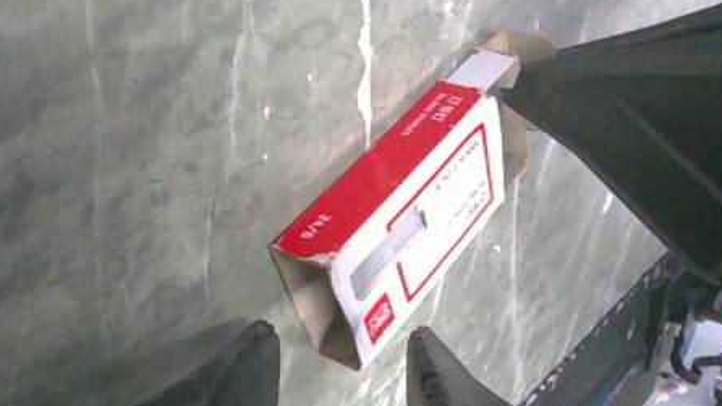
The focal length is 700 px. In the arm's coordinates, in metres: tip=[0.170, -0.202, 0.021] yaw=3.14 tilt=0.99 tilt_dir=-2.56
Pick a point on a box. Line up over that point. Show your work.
Box: at (368, 249)
Going straight down, the gripper lands at: (274, 307)
Error right in the picture ≈ 0.014 m
Error up in the picture ≈ 0.014 m
Picture right, in the arm's axes = (cos(yaw), sin(yaw)) = (cos(3.14), sin(3.14)) = (-1.000, 0.002)
Picture up, in the arm's axes = (-sin(yaw), cos(yaw)) = (-0.002, -1.000)
Move = error right * picture right + error up * picture up = 0.014 * (-1.000, 0.002) + 0.014 * (-0.002, -1.000) = (-0.014, -0.014) m
New position = tip + move = (0.170, -0.202) + (-0.014, -0.014) = (0.156, -0.216) m
Distance to move = sqrt((-0.014)^2 + (-0.014)^2) = 0.01980 m
Lined up before the move (within 0.02 m)? 0.01980 < 0.02, so yes
